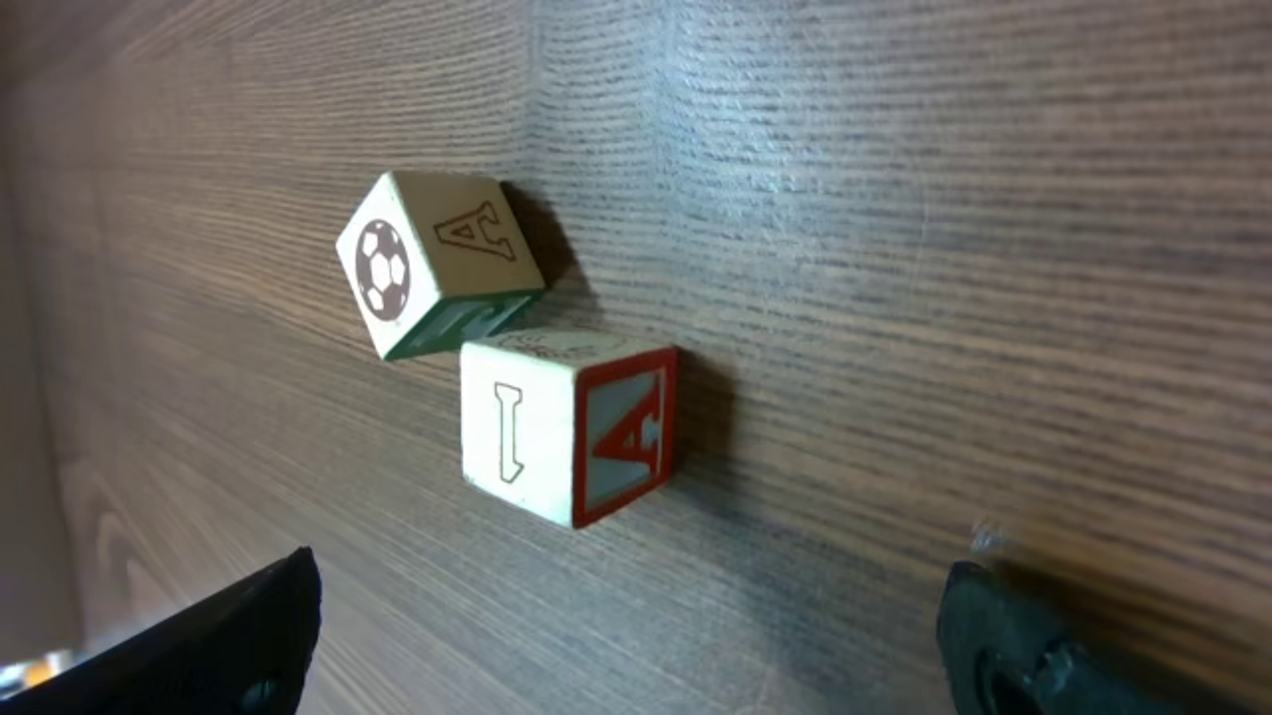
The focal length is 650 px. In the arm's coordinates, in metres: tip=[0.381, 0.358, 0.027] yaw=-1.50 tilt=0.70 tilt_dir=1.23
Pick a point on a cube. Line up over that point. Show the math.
Cube: at (567, 390)
Where the gripper would land: (748, 513)
Error right in the image ≈ -0.018 m
Error up in the image ≈ 0.027 m
Image right, in the arm's axes = (cos(yaw), sin(yaw)) = (cos(-1.50), sin(-1.50)) = (0.071, -0.997)
Image up, in the arm's axes = (-sin(yaw), cos(yaw)) = (0.997, 0.071)
Move = error right × image right + error up × image up = -0.018 × (0.071, -0.997) + 0.027 × (0.997, 0.071) = (0.026, 0.020) m
Target = tip + move = (0.381, 0.358) + (0.026, 0.020) = (0.407, 0.378) m
Length of the move = √(0.026² + 0.020²) = 0.033 m
Already lined up (within 0.02 m)? 0.033 ≥ 0.02, so no
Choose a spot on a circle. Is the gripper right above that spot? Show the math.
Circle: at (382, 267)
Where the gripper would land: (748, 513)
Error right in the image ≈ -0.071 m
Error up in the image ≈ 0.046 m
Image right, in the arm's axes = (cos(yaw), sin(yaw)) = (cos(-1.50), sin(-1.50)) = (0.071, -0.997)
Image up, in the arm's axes = (-sin(yaw), cos(yaw)) = (0.997, 0.071)
Move = error right × image right + error up × image up = -0.071 × (0.071, -0.997) + 0.046 × (0.997, 0.071) = (0.041, 0.074) m
Target = tip + move = (0.381, 0.358) + (0.041, 0.074) = (0.422, 0.432) m
Length of the move = √(0.041² + 0.074²) = 0.085 m
Lined up (within 0.02 m)? 0.085 ≥ 0.02, so no
